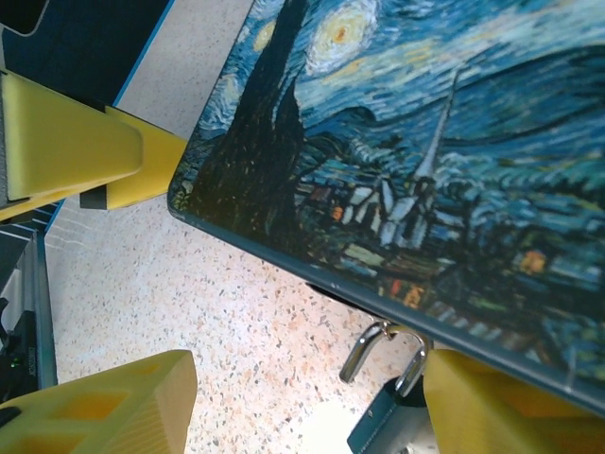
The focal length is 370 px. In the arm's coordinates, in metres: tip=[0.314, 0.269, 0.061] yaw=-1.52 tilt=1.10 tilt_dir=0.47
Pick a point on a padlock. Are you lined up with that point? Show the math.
Padlock: pixel (387, 416)
Spot straight below the gripper: (404, 384)
Error right in the picture ≈ 0.001 m
Error up in the picture ≈ -0.010 m
Picture right, in the arm's axes = (cos(yaw), sin(yaw)) = (cos(-1.52), sin(-1.52)) = (0.051, -0.999)
Picture up, in the arm's axes = (-sin(yaw), cos(yaw)) = (0.999, 0.051)
Move = error right × picture right + error up × picture up = 0.001 × (0.051, -0.999) + (-0.010) × (0.999, 0.051) = (-0.010, -0.002) m
Target = tip + move = (0.314, 0.269) + (-0.010, -0.002) = (0.304, 0.267) m
Distance to move = √((-0.010)² + (-0.002)²) = 0.010 m
Lined up (within 0.02 m)? 0.010 < 0.02, so yes
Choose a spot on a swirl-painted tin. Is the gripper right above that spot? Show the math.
Swirl-painted tin: pixel (425, 142)
Spot straight below the gripper: (404, 384)
Error right in the picture ≈ 0.046 m
Error up in the picture ≈ 0.033 m
Picture right, in the arm's axes = (cos(yaw), sin(yaw)) = (cos(-1.52), sin(-1.52)) = (0.051, -0.999)
Picture up, in the arm's axes = (-sin(yaw), cos(yaw)) = (0.999, 0.051)
Move = error right × picture right + error up × picture up = 0.046 × (0.051, -0.999) + 0.033 × (0.999, 0.051) = (0.035, -0.044) m
Target = tip + move = (0.314, 0.269) + (0.035, -0.044) = (0.349, 0.225) m
Distance to move = √(0.035² + (-0.044)²) = 0.056 m
Lined up (within 0.02 m)? 0.056 ≥ 0.02, so no
